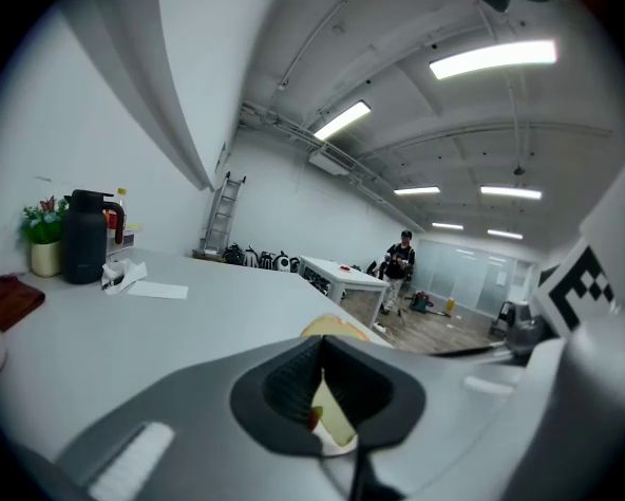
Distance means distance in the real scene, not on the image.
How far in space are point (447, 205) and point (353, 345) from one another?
6586mm

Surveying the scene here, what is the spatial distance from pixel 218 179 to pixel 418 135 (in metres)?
3.75

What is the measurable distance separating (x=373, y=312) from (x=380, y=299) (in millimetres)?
131

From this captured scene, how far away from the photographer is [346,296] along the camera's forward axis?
10.102 ft

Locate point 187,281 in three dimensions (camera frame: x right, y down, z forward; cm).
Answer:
(-37.5, 9.0, 40.5)

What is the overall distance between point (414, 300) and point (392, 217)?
9.938ft

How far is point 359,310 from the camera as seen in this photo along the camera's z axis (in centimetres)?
252.5

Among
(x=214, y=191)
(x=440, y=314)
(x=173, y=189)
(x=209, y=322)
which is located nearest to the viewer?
(x=209, y=322)

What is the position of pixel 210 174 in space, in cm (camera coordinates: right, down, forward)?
(-136.2, -101.8, 183.6)

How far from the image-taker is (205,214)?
8.754ft

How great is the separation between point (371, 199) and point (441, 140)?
98.92 inches

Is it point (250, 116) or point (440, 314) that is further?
point (440, 314)

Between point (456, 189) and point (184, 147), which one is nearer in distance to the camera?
point (184, 147)

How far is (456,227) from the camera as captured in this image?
4.37 m

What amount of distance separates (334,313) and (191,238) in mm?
2426

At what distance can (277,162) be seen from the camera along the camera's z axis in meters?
3.19

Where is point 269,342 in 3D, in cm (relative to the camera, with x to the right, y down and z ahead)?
(-8.4, 17.8, 27.6)

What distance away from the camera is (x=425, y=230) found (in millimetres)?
5363

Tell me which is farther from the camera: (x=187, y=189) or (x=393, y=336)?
(x=393, y=336)

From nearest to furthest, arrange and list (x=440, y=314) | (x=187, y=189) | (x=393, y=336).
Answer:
(x=187, y=189) < (x=393, y=336) < (x=440, y=314)

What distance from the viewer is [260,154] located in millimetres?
3006

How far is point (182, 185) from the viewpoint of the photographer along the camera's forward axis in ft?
4.18

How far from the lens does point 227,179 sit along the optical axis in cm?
276.7
